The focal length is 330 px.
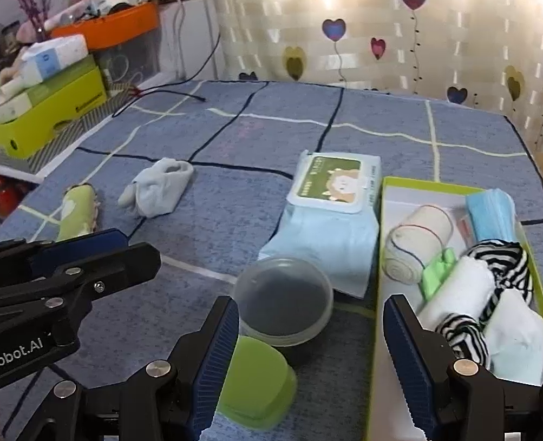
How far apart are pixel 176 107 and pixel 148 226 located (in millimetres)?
338

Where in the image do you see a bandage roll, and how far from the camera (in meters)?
[418, 240], 0.262 meters

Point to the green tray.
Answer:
(404,376)

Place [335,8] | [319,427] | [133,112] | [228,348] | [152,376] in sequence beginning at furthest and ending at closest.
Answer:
[133,112], [335,8], [319,427], [228,348], [152,376]

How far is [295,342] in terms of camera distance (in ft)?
0.669

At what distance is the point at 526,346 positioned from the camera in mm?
170

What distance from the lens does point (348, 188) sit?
0.282 m

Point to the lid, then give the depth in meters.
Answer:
(256, 382), 0.181 meters

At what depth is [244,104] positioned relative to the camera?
58.4 centimetres

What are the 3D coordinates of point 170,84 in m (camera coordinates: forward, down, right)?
(0.714, -0.317, -0.243)

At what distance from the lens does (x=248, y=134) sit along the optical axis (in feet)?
1.645

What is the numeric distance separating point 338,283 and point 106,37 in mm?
740

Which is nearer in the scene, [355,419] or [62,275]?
[62,275]

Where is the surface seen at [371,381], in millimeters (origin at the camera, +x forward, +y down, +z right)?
(201, 111, 66)

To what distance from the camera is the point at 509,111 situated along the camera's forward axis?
0.565m

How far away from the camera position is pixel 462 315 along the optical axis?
190 mm

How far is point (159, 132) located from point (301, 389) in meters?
0.471

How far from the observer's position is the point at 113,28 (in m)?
0.613

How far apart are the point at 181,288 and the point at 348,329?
0.159 meters

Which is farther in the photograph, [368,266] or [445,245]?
[445,245]
